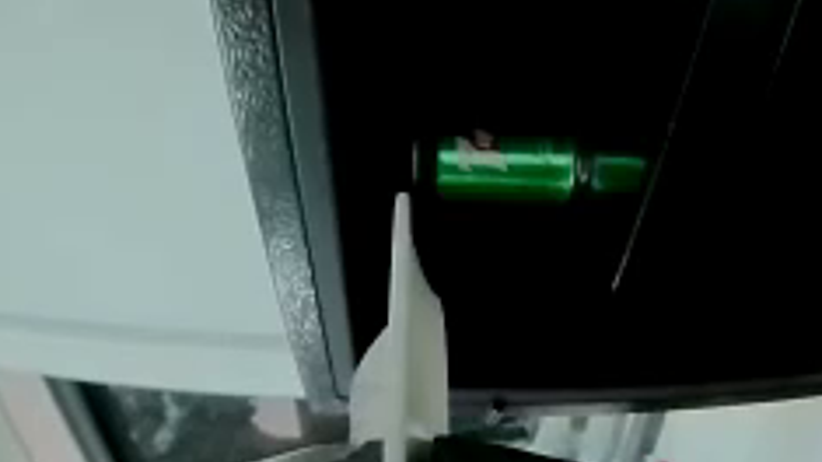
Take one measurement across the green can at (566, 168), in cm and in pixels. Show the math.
Real size ≈ 14.7 cm
Endpoints: (435, 168), (645, 168)
Size in the image = 645 - 435 = 210 px
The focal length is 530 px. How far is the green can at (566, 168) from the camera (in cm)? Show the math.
Distance = focal length × real size / size in the image = 530 × 14.7 / 210 = 37.1 cm
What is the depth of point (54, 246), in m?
0.658
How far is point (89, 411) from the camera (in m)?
1.183
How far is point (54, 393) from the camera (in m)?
1.151
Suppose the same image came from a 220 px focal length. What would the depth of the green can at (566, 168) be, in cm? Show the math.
Distance = focal length × real size / size in the image = 220 × 14.7 / 210 = 15.4 cm
